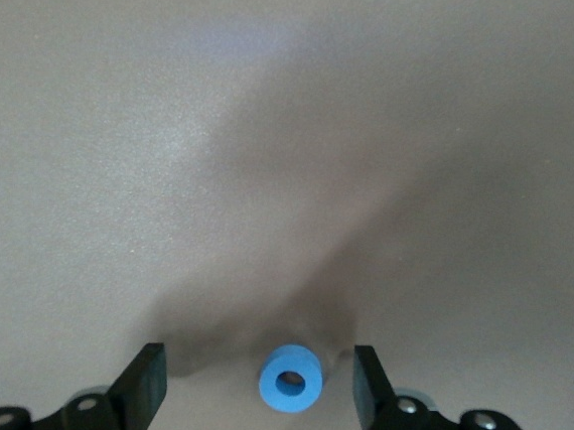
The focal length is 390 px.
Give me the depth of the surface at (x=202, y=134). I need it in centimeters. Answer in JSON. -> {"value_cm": 14.3}
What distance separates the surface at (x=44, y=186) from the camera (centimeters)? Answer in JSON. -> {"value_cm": 14.7}
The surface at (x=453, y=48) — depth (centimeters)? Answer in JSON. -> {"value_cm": 13.8}
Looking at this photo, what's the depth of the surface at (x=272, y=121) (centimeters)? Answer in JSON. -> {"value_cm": 14.2}
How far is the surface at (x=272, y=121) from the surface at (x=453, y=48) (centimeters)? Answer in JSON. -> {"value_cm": 6.9}
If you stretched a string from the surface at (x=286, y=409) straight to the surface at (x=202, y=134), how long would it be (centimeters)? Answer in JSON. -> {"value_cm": 10.9}
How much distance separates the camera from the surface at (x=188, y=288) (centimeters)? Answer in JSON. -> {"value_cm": 15.2}
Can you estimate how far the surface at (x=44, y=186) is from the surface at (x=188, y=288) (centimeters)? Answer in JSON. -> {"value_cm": 6.7}
